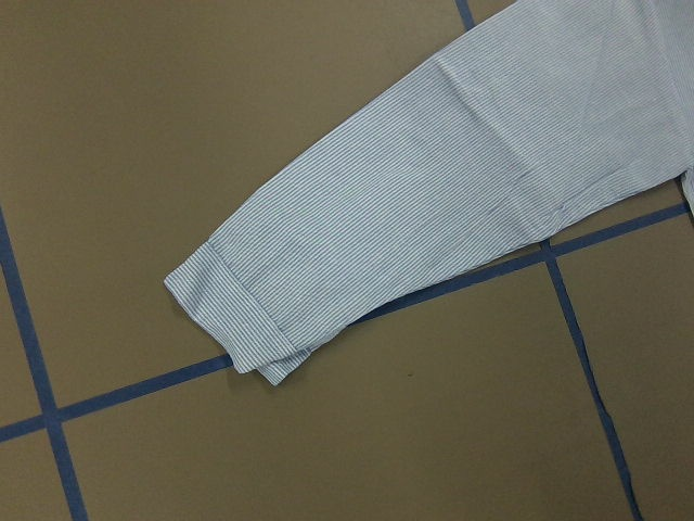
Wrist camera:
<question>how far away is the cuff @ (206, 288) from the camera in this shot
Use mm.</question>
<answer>Looking through the camera, the cuff @ (206, 288) is about 375 mm away.</answer>
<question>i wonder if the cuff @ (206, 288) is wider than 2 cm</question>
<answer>yes</answer>
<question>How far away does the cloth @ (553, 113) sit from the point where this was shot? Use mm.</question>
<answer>Looking through the camera, the cloth @ (553, 113) is about 439 mm away.</answer>
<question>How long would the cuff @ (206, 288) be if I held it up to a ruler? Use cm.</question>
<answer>The physical length of the cuff @ (206, 288) comes to roughly 9.7 cm.</answer>
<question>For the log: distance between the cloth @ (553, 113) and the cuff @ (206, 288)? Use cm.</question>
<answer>As the crow flies, the cloth @ (553, 113) to the cuff @ (206, 288) is 32.7 cm.</answer>
